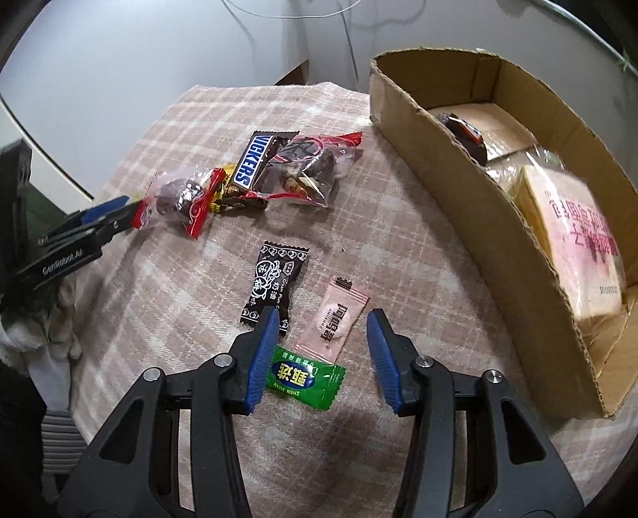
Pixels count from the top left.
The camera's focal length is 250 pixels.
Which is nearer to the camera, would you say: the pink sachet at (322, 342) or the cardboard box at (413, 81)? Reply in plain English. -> It looks like the pink sachet is nearer.
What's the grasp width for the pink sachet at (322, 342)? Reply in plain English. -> It measures about 1.9 centimetres.
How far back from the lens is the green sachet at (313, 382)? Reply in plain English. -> I'd estimate 11.0 centimetres.
